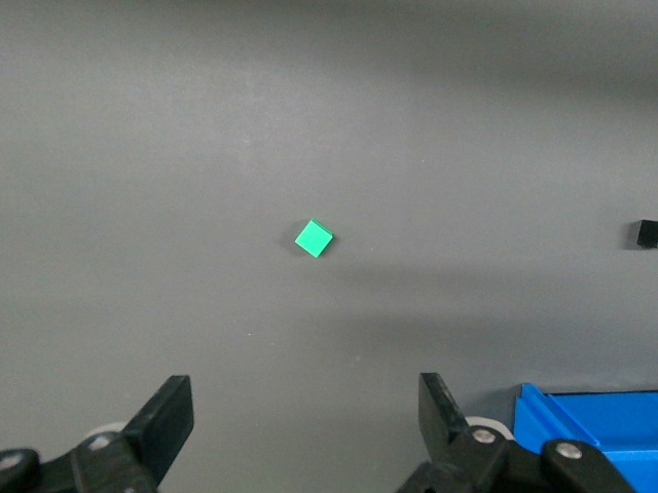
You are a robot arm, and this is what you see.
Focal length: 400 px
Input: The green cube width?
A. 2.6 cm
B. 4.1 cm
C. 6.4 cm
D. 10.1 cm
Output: B. 4.1 cm
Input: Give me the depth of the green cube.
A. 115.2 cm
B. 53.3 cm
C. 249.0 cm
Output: B. 53.3 cm
